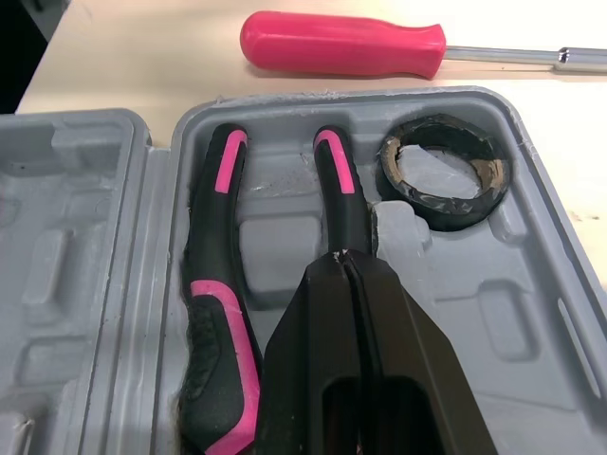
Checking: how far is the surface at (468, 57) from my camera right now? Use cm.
20.3cm

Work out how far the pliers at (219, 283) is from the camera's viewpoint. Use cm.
10.6cm

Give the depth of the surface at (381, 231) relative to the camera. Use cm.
12.0cm

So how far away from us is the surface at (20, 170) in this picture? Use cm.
14.9cm

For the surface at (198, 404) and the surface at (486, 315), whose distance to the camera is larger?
the surface at (486, 315)

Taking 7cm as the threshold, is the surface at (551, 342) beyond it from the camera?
yes

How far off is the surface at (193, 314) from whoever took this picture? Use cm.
10.2cm

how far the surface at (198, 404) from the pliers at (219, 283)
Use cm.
3.1cm

